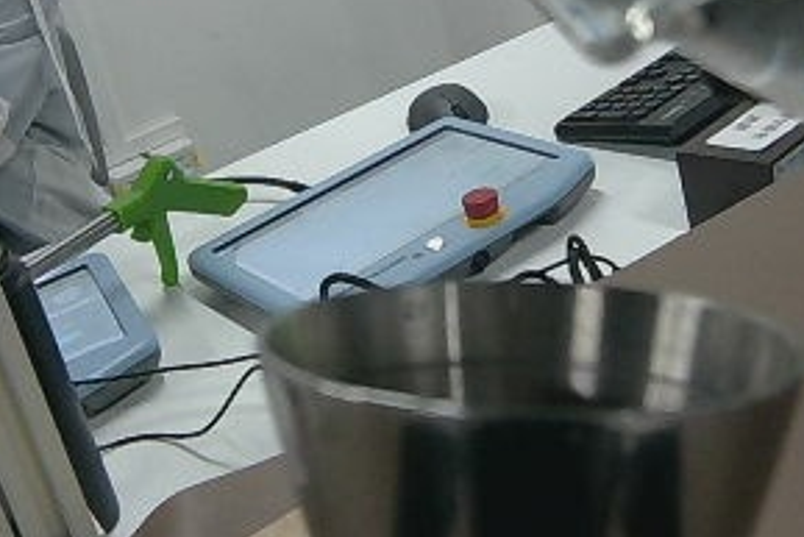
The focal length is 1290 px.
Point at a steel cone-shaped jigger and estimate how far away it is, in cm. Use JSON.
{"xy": [538, 463], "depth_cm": 13.4}
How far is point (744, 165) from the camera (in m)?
0.915
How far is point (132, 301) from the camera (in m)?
1.034
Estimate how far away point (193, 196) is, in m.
1.112
